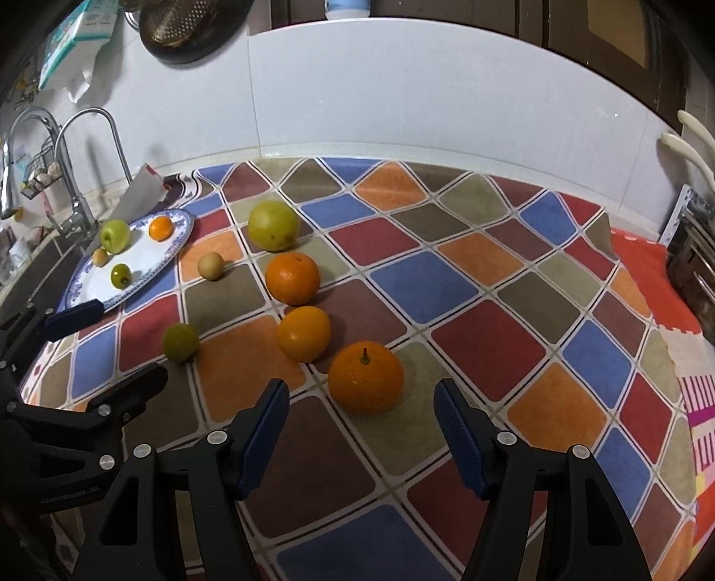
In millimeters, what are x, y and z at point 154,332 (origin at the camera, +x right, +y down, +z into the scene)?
(-176, 34, 191)

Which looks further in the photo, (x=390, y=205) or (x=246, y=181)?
(x=246, y=181)

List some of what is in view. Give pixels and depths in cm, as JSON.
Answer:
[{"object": "round orange", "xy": [365, 377], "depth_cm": 13.1}]

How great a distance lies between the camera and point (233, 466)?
0.200ft

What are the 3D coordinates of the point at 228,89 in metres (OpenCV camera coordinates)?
(-0.192, -0.305, 0.302)

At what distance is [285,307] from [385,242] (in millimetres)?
119

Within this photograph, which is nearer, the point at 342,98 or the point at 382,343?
the point at 382,343

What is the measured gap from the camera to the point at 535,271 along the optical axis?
0.782ft

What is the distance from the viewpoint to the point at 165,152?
38.4 cm

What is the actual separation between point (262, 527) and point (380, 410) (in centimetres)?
9.3

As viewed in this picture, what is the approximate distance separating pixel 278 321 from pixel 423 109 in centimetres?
31.0

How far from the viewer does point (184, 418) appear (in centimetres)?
14.0

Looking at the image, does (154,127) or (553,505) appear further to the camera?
(154,127)

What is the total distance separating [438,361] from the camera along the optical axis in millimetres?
173

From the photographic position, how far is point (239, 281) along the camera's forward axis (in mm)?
232

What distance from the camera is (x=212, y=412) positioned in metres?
0.145

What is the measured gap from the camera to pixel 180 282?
235mm

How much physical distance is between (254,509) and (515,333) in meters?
0.211
